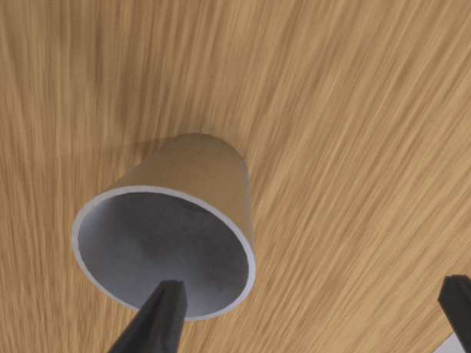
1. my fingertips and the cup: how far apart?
0.154m
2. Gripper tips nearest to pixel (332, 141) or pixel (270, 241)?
Pixel (332, 141)
